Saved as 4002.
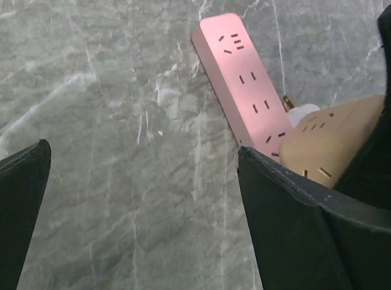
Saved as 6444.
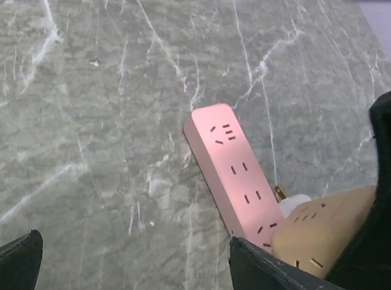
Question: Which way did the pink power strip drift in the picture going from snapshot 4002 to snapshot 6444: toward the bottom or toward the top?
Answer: toward the bottom

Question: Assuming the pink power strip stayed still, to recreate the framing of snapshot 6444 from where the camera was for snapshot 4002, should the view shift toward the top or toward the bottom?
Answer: toward the top

